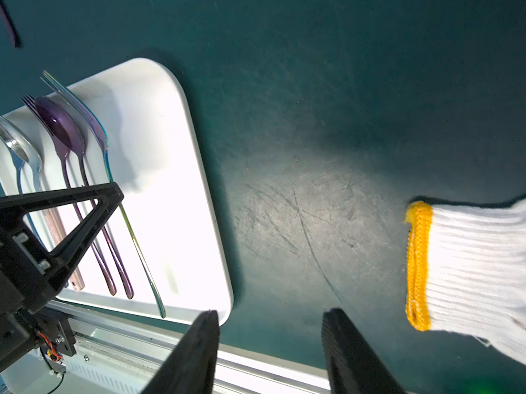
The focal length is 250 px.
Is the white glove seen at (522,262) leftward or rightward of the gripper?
right
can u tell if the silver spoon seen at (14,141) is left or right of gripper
left
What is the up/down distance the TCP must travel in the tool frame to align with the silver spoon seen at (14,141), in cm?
up: 1.8 centimeters
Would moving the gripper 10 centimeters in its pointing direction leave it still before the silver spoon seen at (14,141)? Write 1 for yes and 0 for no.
1
